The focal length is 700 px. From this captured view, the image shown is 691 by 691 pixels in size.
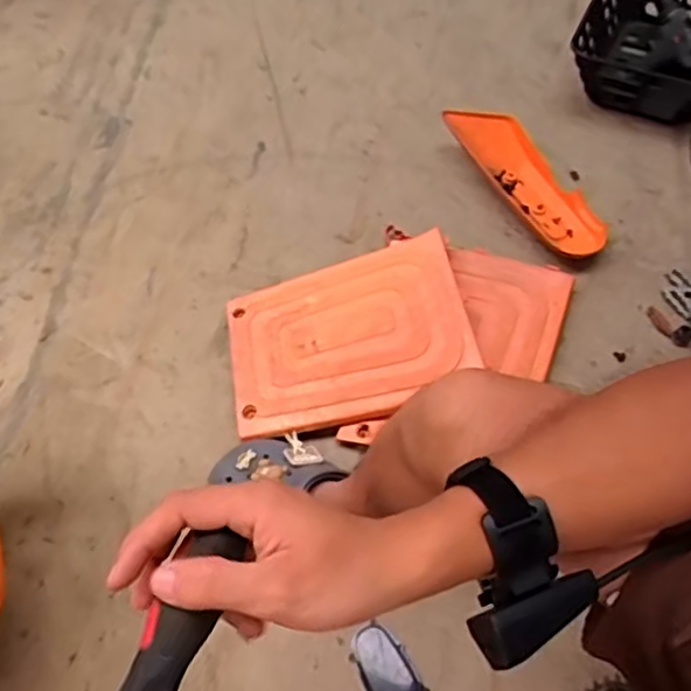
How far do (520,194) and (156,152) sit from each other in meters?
0.63

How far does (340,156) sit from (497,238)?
1.042 feet

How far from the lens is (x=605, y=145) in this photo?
3.864 feet

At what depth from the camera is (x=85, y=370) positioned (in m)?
1.01

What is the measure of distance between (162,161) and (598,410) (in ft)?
3.35

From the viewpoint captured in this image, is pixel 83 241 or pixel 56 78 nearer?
pixel 83 241

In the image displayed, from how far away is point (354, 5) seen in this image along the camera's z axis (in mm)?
1388

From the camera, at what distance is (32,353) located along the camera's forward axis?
103.7 cm

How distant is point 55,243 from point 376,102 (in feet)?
2.02

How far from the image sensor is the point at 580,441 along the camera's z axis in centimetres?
38.0

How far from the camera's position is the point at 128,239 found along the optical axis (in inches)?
44.89

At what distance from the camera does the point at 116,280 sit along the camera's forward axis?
110.0cm

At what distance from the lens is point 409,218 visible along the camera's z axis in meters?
1.13

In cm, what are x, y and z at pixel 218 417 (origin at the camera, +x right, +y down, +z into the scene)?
(-16.9, 9.6, 94.6)

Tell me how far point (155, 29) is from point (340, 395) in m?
0.97

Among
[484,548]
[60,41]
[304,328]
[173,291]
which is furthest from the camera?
[60,41]

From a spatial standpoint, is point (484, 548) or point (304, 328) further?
point (304, 328)

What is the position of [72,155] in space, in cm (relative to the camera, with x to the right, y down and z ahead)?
(-47.3, -33.0, 124.0)

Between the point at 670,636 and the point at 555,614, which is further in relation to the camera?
the point at 670,636

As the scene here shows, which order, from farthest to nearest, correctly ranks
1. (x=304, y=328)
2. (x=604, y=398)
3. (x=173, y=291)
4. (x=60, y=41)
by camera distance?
(x=60, y=41), (x=173, y=291), (x=304, y=328), (x=604, y=398)

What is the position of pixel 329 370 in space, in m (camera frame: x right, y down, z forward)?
(-0.020, 0.033, 0.930)

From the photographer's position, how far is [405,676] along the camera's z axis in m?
0.77

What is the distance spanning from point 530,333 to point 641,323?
0.547ft
